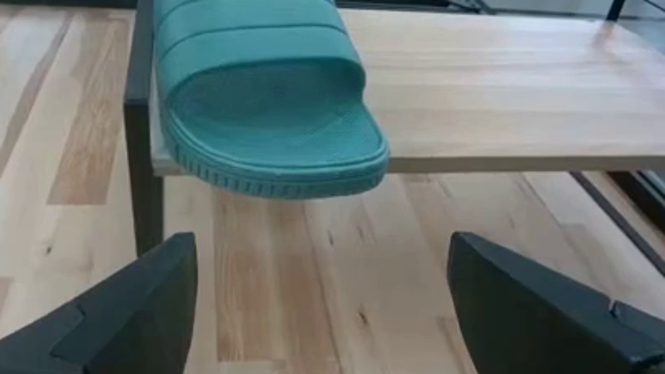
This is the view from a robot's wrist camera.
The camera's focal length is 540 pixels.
Input: Is pixel (543,132) at less than 0.2 metres from the camera?
Output: no
Input: Which one is closer up, pixel (169,356) or pixel (144,203)?
Output: pixel (169,356)
Input: Tell me the distance between the camera and pixel (282,76). Answer in metres. Round it.
Output: 0.25
Input: Would pixel (116,285) be farther from the viewpoint than pixel (386,74)?
Output: no
Input: Distance from pixel (144,203) to pixel (543,132)? Answer in metres. Round it.
Output: 0.23
Input: Based on this photo, what's the distance between pixel (282,76) and pixel (386,74)? Answer in metres. Round it.
Output: 0.12
